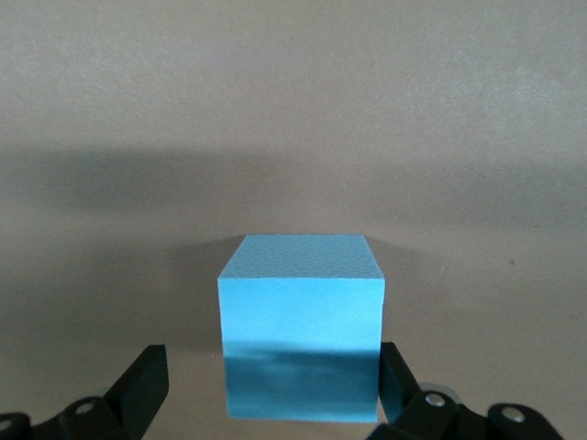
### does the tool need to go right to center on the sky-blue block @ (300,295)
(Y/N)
Y

